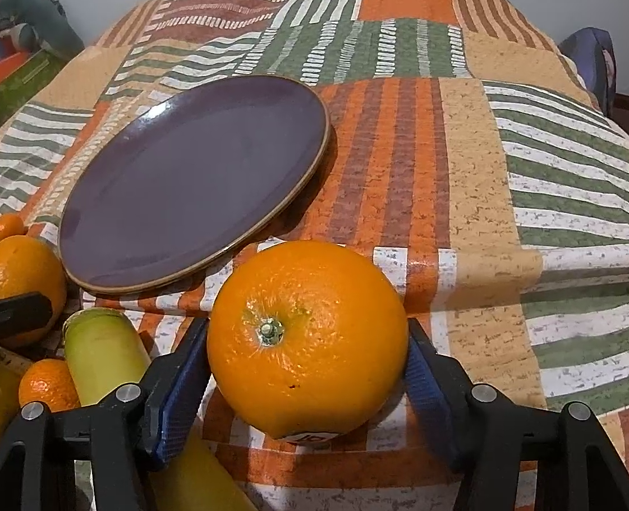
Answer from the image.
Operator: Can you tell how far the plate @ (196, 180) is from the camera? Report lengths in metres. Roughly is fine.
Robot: 0.21 m or so.
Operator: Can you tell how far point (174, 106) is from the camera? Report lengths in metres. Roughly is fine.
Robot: 0.25 m or so.
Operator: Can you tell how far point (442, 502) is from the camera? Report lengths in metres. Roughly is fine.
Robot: 0.08 m or so.
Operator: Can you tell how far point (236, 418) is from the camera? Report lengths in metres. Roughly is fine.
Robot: 0.11 m or so.
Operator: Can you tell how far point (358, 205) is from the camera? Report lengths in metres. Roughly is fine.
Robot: 0.17 m or so.
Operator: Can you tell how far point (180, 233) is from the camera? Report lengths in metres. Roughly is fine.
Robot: 0.17 m or so.
